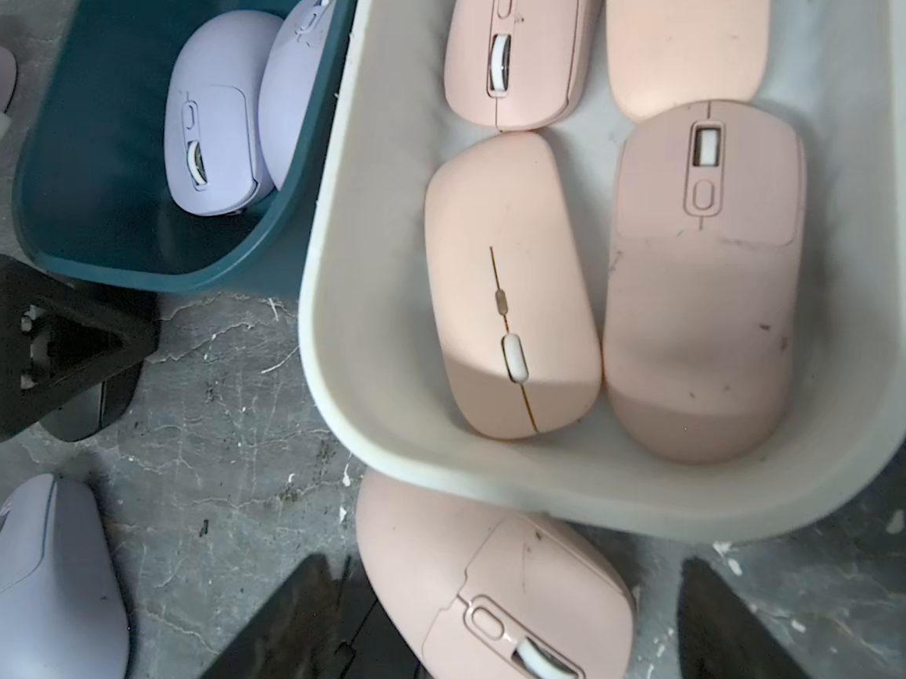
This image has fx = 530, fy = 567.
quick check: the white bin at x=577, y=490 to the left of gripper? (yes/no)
no
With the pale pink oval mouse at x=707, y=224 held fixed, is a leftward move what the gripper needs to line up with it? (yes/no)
no
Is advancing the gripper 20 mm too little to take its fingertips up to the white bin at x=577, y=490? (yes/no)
yes
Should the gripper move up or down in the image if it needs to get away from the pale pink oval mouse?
down
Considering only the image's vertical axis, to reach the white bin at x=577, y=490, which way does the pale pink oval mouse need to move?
down
